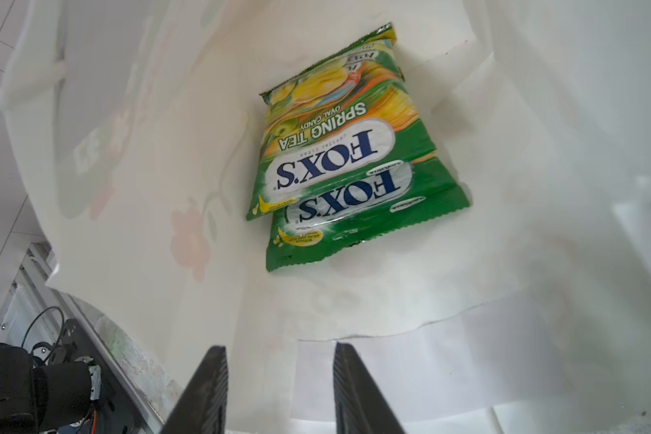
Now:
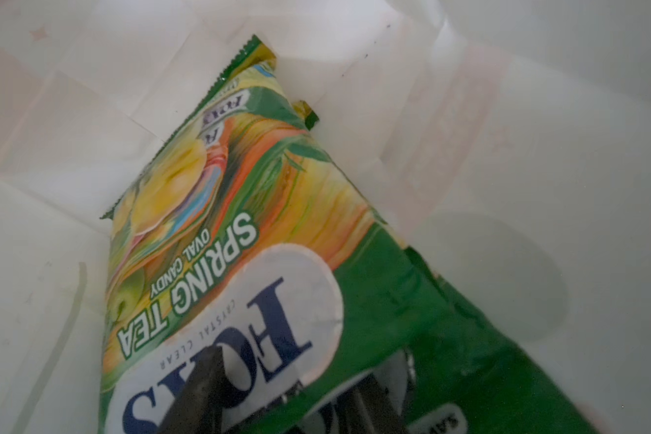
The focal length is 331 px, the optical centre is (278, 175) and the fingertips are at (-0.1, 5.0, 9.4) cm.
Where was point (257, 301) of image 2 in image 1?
[358, 135]
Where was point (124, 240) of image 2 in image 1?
[285, 104]
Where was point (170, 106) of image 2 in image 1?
[323, 43]
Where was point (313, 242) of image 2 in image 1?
[390, 121]
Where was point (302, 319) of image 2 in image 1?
[376, 143]
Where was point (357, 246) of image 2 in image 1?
[408, 126]
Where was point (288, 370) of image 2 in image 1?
[364, 159]
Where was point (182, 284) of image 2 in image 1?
[318, 127]
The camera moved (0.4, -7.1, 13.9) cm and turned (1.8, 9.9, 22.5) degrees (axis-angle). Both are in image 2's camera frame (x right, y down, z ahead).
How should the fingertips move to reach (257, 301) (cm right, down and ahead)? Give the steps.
Same point in image 1: (358, 135)
Lens distortion: small, but non-square pixels can throw off triangulation
Depth by eye ≈ 9.5 cm
Right of the camera ≈ -0.6 cm
Down from the camera ≈ 3.4 cm
From the fingertips = (right, down, depth) - fingertips = (-0.6, 3.4, 9.5) - (-0.1, 5.0, 9.4) = (-0.5, -1.6, 0.1) cm
Is that point where the fingertips would close? maybe
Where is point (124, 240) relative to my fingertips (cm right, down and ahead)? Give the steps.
Same point in image 1: (285, 104)
Lens distortion: small, but non-square pixels can throw off triangulation
Depth by eye ≈ 15.7 cm
Right of the camera ≈ -7.3 cm
Down from the camera ≈ 2.9 cm
From the fingertips = (right, down, depth) - fingertips = (-7.3, 2.9, 15.7) - (-0.1, 5.0, 9.4) = (-7.2, -2.1, 6.3) cm
Is that point where the fingertips would close? no
